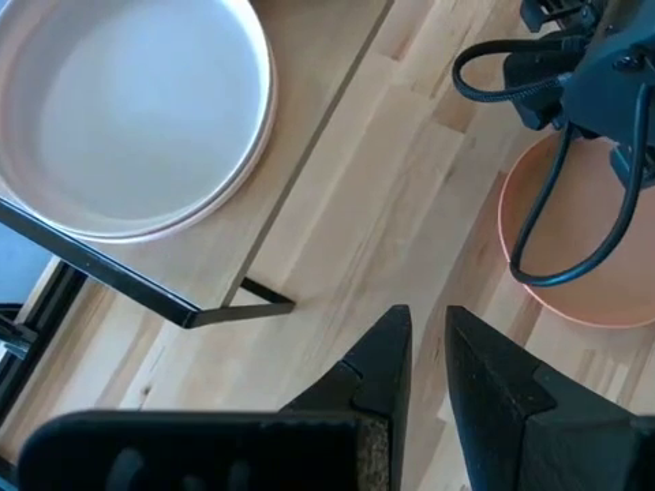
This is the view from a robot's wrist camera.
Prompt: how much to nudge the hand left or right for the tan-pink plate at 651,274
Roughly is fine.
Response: Looks like 0.22 m right.

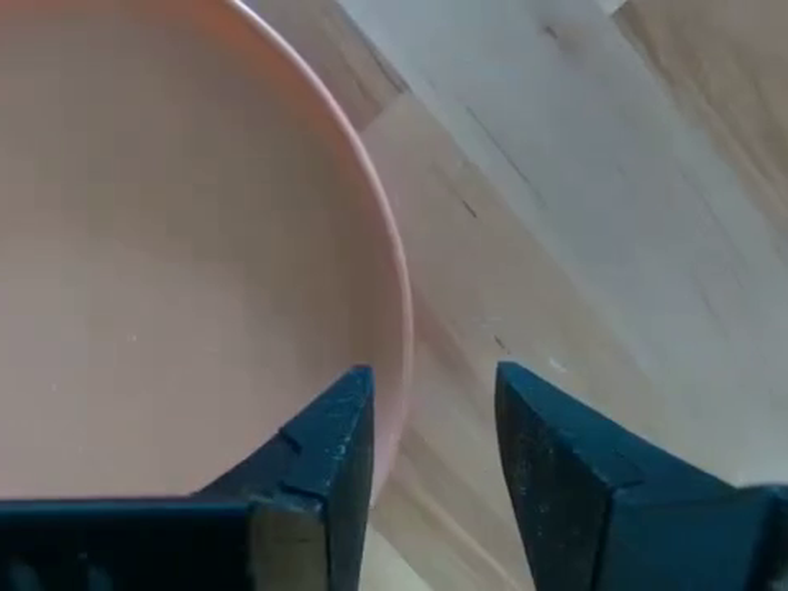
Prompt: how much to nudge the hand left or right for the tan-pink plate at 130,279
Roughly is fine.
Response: Looks like 0.08 m left.

